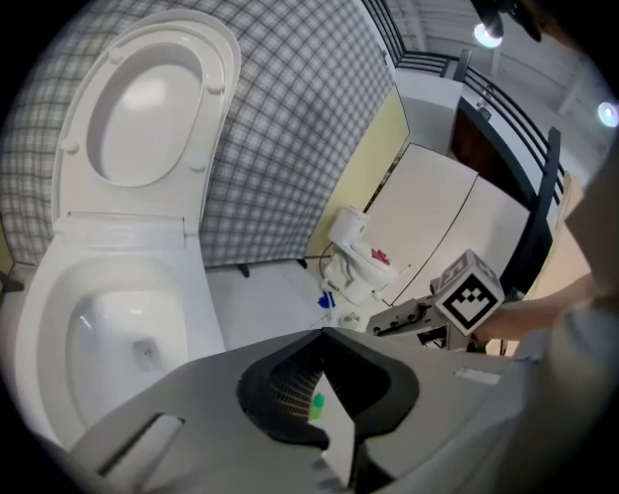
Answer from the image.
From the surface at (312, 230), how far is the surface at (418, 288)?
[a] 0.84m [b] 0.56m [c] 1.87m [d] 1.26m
[d]

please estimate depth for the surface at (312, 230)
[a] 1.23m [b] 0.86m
[a]

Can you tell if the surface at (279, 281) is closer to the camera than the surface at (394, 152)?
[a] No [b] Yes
[b]

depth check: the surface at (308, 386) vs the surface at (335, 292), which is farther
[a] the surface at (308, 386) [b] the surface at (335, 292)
[b]

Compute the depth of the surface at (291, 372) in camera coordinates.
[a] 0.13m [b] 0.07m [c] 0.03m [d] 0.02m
[b]

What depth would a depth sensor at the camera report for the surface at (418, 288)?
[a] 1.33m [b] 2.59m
[a]

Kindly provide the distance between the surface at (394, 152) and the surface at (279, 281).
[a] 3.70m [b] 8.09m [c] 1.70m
[c]

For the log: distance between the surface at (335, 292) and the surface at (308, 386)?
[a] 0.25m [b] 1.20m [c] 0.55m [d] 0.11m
[b]

